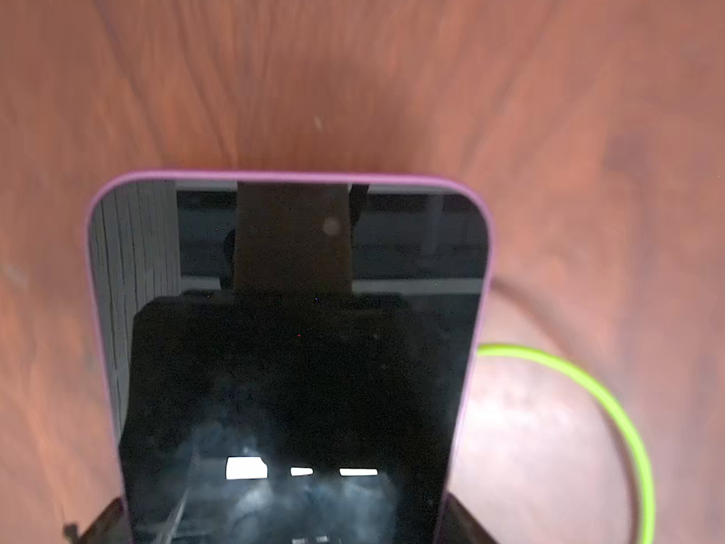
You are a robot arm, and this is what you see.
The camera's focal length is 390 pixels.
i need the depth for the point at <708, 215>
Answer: 10.4 centimetres.
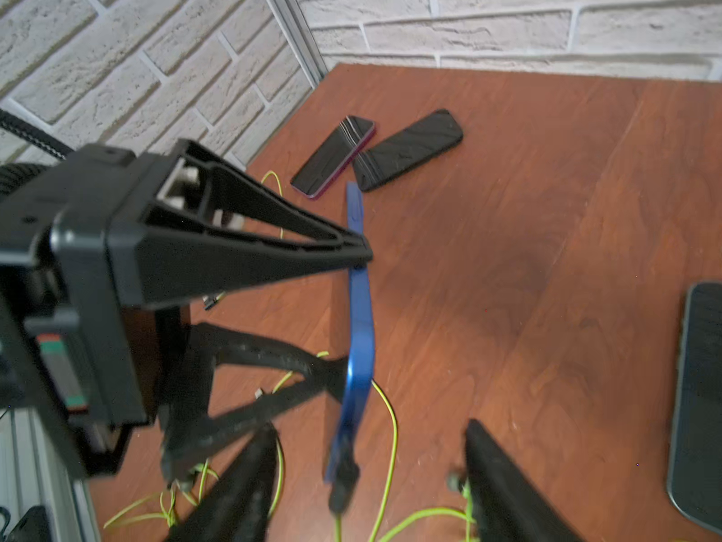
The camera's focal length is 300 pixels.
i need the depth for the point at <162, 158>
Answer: 10.6 centimetres.
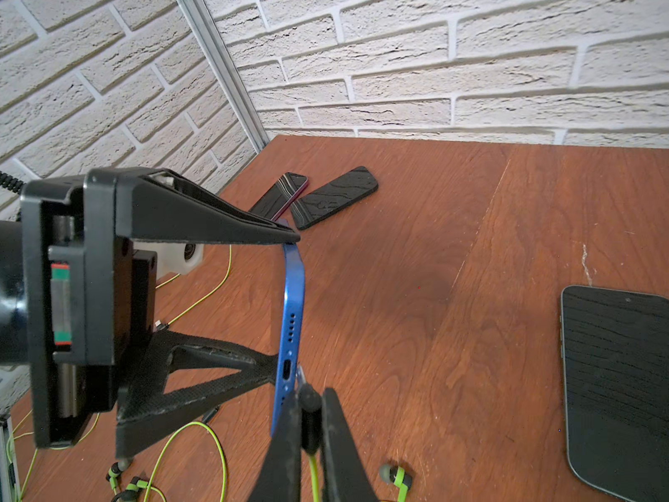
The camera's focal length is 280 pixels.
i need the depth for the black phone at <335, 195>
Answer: 46.4 centimetres.
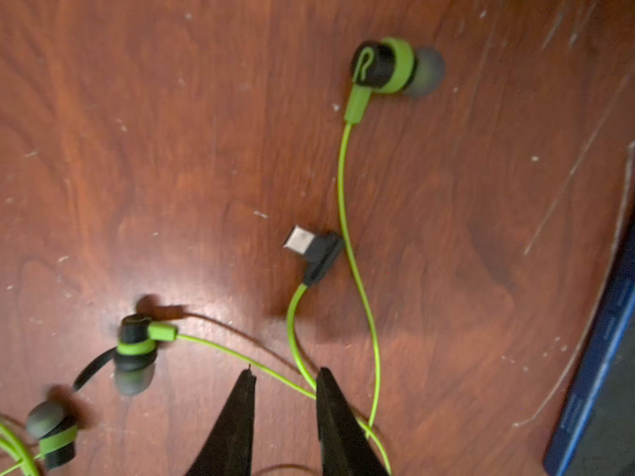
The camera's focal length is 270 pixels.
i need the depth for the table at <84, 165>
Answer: 8.0 centimetres.
